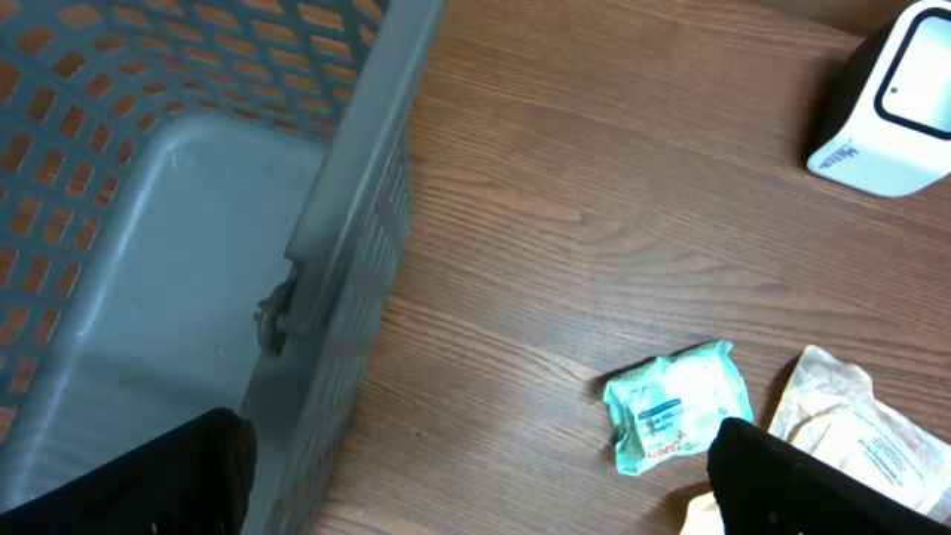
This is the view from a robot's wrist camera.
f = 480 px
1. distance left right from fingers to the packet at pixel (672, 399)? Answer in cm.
14.9 cm right
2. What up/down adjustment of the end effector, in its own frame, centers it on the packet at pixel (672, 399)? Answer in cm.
17.8 cm down
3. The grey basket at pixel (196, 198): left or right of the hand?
left
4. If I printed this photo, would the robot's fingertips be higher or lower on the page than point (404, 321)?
lower
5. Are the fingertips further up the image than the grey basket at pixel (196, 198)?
no
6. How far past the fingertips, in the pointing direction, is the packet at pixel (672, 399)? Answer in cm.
21.5 cm
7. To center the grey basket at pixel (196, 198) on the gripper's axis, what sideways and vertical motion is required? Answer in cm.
23.1 cm left, 5.0 cm down
